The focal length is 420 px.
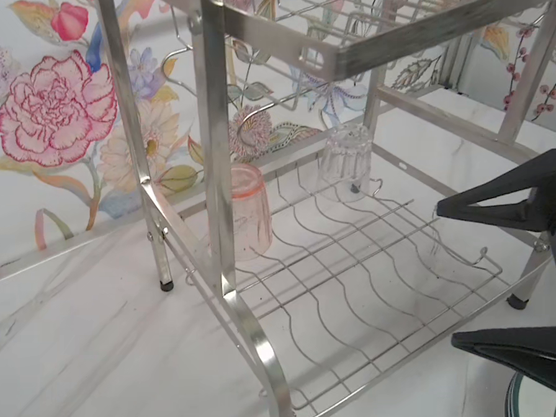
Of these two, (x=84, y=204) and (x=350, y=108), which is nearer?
(x=84, y=204)

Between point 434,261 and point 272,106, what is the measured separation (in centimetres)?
34.3

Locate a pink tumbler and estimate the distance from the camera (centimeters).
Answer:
(248, 212), 42.8 centimeters

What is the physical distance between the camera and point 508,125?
0.439 m

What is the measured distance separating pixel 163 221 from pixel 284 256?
20.8cm

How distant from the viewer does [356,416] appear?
395 millimetres

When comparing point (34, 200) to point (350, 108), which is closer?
point (34, 200)

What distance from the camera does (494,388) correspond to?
42.9 centimetres

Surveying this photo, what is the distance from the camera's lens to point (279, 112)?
2.418ft

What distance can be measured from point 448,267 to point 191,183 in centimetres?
37.9

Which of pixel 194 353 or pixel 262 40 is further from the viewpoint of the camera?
pixel 194 353

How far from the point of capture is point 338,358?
0.438 meters

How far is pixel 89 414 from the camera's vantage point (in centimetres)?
36.9

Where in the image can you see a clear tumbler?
[348, 162]

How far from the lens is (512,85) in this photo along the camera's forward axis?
0.887 metres

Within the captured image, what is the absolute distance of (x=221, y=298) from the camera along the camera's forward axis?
29.3 cm

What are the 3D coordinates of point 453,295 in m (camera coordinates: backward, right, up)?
(-0.509, 0.185, -0.091)

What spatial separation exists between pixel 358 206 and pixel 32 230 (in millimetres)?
460

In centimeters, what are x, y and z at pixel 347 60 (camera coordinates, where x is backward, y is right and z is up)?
(-15.6, 2.2, 4.8)
